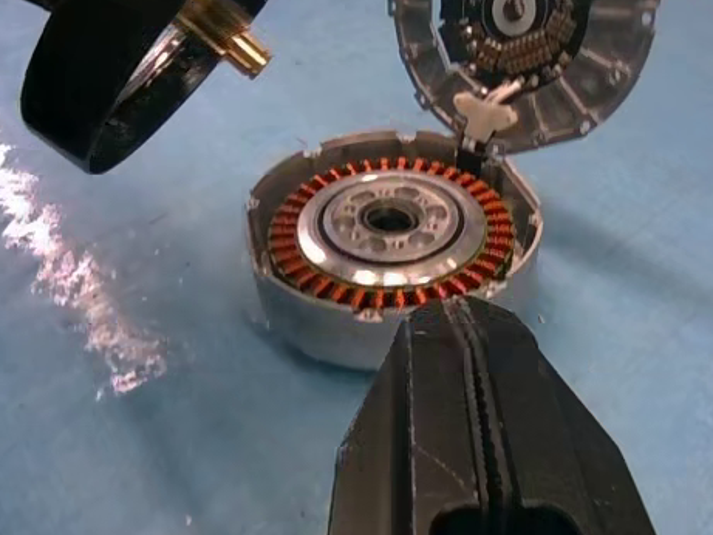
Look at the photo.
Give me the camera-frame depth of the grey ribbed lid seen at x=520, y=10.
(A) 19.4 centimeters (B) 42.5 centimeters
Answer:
A
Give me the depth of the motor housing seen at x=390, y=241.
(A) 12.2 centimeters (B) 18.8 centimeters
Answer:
B
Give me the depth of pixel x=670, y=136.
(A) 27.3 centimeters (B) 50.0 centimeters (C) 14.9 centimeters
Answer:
A
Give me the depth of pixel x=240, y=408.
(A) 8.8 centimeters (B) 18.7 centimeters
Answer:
B
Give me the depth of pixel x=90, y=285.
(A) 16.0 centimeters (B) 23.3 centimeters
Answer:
B
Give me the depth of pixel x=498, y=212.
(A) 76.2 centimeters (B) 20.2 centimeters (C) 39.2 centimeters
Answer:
B
